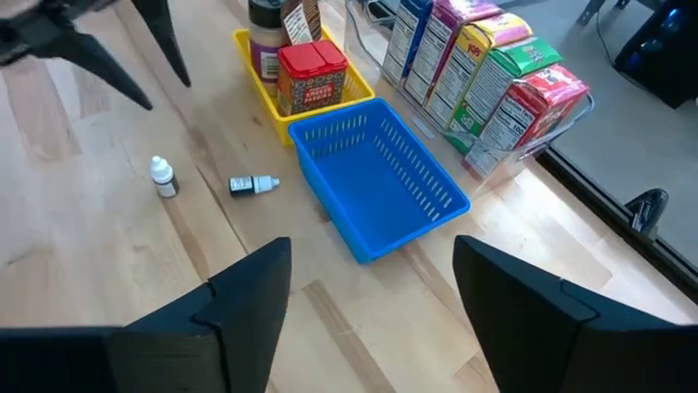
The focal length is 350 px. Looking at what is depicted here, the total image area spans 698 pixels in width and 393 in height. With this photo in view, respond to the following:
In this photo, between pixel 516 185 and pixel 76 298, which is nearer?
pixel 76 298

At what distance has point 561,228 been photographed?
0.392 meters

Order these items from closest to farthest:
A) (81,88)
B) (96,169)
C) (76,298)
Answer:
(76,298), (96,169), (81,88)

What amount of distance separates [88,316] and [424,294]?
276mm

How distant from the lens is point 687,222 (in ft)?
5.435

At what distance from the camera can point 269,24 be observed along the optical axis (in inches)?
13.91

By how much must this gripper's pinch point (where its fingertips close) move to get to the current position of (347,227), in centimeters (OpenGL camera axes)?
(-1.1, -0.9, -19.3)

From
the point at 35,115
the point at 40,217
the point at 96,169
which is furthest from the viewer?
the point at 35,115

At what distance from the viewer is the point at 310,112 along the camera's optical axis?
1.155 feet

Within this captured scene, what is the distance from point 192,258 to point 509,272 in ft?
0.958

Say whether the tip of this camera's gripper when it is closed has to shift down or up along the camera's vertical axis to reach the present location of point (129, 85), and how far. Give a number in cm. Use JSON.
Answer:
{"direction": "up", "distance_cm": 10.7}

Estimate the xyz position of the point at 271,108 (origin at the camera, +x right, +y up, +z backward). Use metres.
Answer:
(-0.080, 0.090, -0.367)

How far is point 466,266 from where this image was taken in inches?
3.79

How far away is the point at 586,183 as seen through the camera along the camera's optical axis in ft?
1.368

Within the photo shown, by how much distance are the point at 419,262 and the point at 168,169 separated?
9.77 inches

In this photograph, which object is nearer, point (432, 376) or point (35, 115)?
point (432, 376)

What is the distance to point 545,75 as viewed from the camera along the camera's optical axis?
329 millimetres

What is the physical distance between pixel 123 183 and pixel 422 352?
31.6cm

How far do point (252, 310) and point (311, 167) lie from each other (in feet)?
0.814

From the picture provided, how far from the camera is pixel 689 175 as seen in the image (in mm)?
1855

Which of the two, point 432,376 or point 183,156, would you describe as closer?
point 432,376

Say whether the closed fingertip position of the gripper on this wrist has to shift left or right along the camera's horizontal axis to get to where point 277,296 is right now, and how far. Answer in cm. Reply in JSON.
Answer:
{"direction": "left", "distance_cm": 2.9}

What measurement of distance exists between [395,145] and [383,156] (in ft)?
0.085

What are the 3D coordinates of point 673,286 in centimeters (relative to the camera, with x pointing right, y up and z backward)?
(34.5, -9.6, -37.2)

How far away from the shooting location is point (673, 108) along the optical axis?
218.0cm

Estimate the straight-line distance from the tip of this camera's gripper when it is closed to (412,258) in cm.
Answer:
24.4

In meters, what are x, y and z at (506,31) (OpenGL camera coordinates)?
(0.160, 0.166, -0.355)
